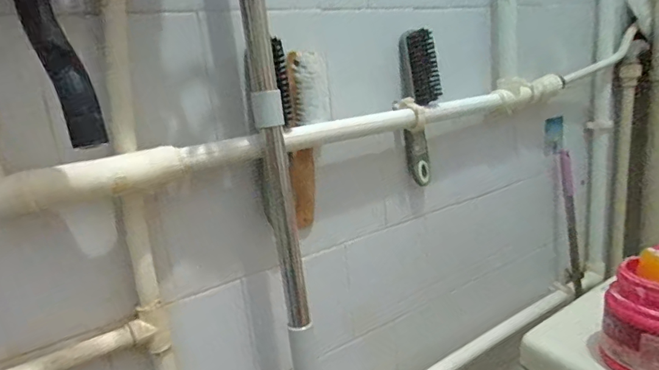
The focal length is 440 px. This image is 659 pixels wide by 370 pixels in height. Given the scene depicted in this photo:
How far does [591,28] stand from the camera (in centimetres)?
87.7

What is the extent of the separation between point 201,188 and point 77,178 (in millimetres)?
136

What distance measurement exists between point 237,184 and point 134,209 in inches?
4.43

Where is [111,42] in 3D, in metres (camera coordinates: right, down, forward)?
(-0.199, -0.130, 0.401)

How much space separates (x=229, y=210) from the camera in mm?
503

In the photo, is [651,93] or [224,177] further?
[651,93]

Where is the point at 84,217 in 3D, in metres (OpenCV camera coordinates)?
(-0.233, 0.031, 0.418)

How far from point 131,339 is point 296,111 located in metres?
0.30

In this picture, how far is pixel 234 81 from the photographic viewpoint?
478 mm

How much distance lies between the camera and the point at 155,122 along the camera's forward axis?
43.4 centimetres

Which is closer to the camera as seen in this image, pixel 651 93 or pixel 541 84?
pixel 541 84

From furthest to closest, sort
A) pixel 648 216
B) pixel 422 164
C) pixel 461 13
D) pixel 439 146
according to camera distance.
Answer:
1. pixel 648 216
2. pixel 439 146
3. pixel 461 13
4. pixel 422 164

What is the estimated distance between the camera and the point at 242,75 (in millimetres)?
480

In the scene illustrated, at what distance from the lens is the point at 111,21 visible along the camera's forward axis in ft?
1.30

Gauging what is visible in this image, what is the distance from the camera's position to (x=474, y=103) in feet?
2.33

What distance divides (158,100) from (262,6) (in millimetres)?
138

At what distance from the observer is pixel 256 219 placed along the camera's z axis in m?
0.52

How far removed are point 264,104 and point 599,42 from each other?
76.6 centimetres

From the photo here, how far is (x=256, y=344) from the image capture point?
1.816ft

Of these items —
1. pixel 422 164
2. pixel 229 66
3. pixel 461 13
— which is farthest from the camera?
pixel 461 13

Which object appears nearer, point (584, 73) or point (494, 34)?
point (494, 34)

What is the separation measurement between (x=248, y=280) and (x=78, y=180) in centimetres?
23.3

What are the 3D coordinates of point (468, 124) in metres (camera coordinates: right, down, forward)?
(0.237, -0.104, 0.751)
